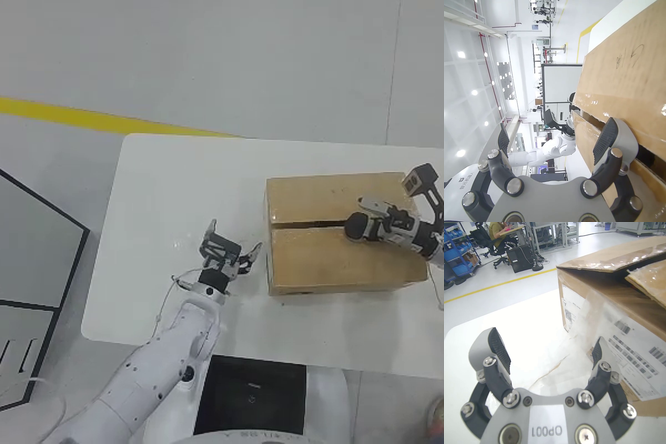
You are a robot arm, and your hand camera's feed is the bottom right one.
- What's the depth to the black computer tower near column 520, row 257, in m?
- It's roughly 2.116 meters from the lens.
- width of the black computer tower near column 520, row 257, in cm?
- I'd put it at 51.5 centimeters.
